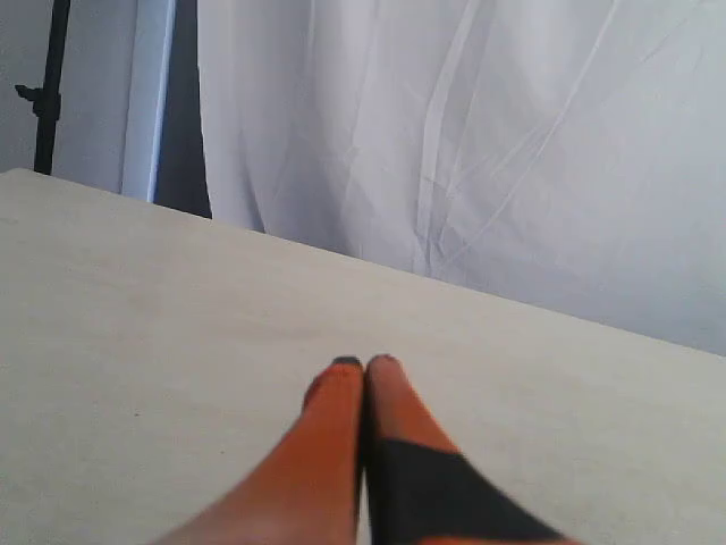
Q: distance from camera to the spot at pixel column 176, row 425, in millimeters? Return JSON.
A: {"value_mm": 378}
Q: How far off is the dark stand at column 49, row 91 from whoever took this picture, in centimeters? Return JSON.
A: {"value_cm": 92.1}
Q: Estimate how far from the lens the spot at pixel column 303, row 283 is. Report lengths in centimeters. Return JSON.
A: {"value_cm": 60.6}
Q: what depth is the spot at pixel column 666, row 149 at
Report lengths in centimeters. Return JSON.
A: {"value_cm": 77.6}
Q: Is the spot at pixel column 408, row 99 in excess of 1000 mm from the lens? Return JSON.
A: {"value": false}
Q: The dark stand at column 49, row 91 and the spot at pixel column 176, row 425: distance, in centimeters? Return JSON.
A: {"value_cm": 76.4}
